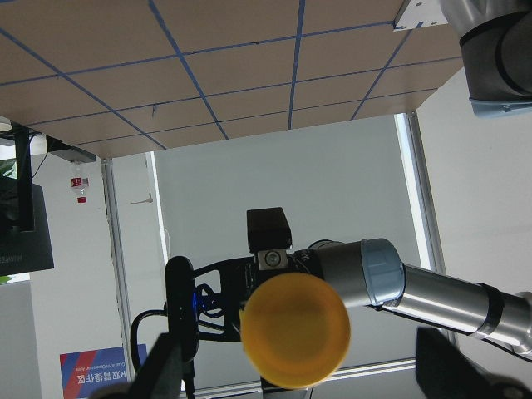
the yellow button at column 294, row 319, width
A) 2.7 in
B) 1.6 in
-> B
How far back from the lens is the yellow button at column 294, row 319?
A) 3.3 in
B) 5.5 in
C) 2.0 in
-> B
